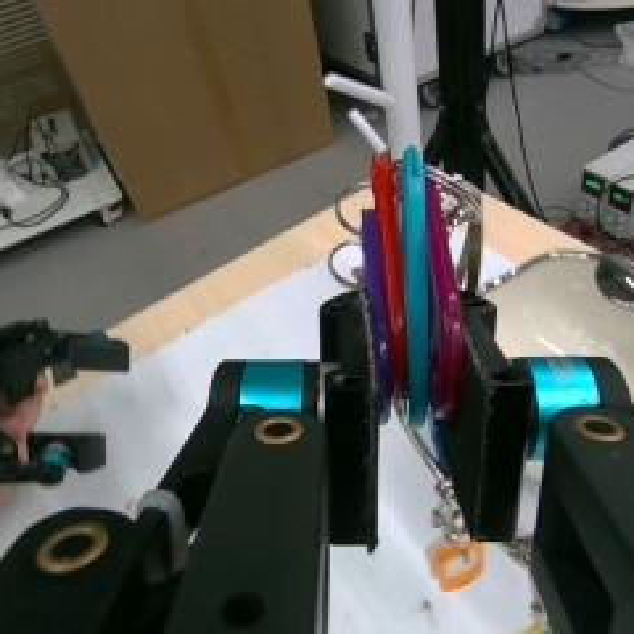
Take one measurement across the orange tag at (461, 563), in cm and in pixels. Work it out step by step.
True size ≈ 2.9 cm
Endpoints: (431, 563), (484, 563)
Size in the image = 484 − 431 = 53 px
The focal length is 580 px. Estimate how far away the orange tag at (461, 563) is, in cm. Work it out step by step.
Depth = focal length × true size ÷ size in the image = 580 × 2.9 ÷ 53 = 31.7 cm
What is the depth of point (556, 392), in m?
0.079
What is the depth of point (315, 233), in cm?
61.5
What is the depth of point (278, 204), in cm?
183.3
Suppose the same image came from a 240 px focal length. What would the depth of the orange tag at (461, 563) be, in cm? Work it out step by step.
Depth = focal length × true size ÷ size in the image = 240 × 2.9 ÷ 53 = 13.1 cm
